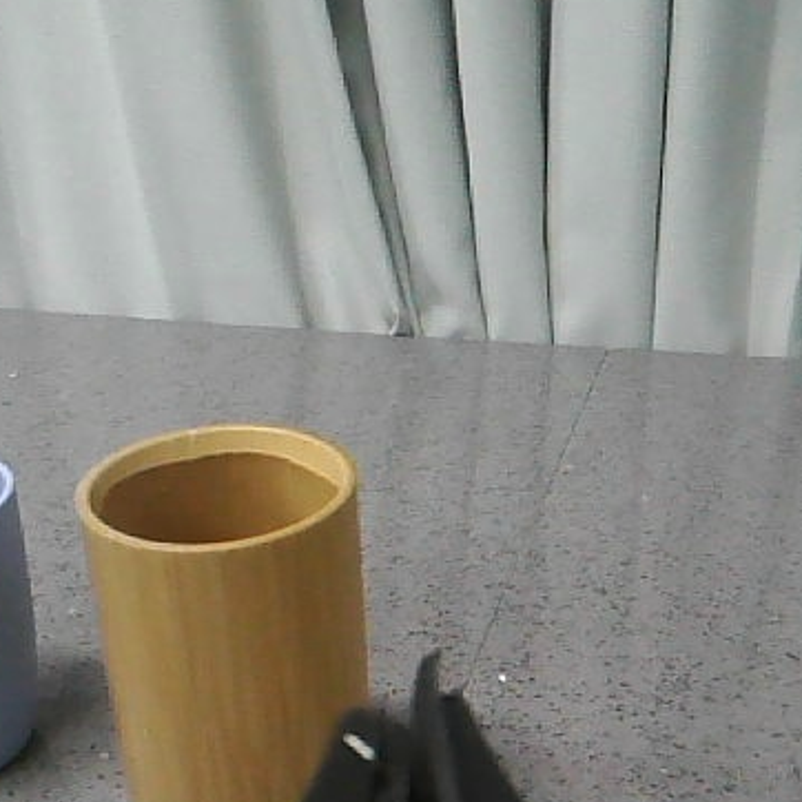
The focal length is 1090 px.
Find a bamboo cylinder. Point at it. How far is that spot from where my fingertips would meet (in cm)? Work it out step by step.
Where the fingertips would meet: pixel (413, 790), depth ≈ 11.7 cm
Bamboo cylinder: pixel (222, 672), depth ≈ 30.1 cm
Ahead = object depth - fingertip depth = 30.1 - 11.7 = 18.4 cm
Right of the fingertips ≈ -4.8 cm
Down from the fingertips ≈ 1.8 cm
Distance = √(ahead² + right² + down²) = √(18.4² + (-4.8)² + 1.8²) = 19.1 cm
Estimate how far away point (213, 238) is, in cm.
84.7
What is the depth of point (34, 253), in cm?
90.9
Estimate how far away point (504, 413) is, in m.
0.686
